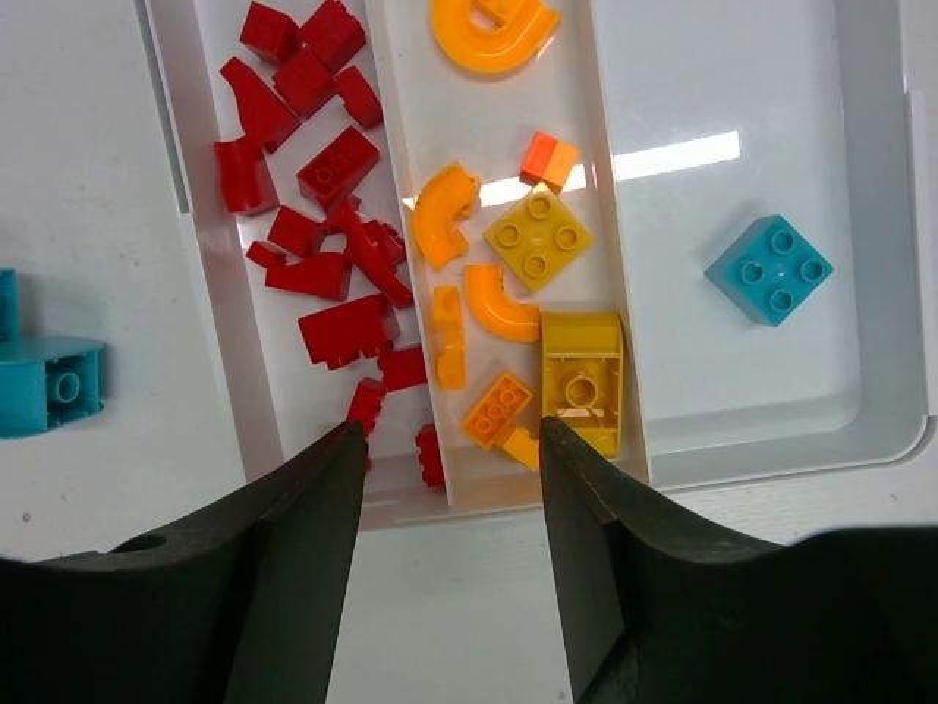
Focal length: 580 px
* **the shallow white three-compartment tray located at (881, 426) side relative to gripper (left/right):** right
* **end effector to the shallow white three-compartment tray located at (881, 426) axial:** 5 cm
